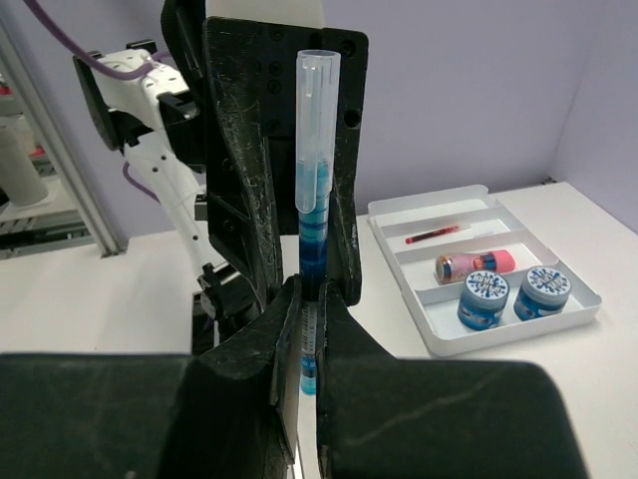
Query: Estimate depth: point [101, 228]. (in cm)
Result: I'd say 74.8 centimeters.
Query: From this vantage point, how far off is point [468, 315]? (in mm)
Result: Somewhere near 586 millimeters.
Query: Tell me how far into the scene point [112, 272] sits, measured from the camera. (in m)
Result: Estimated at 0.737 meters.
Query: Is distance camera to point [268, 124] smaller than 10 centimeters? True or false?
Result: false
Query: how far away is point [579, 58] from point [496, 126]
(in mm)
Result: Approximately 200 millimeters.
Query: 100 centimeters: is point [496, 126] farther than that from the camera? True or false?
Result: false
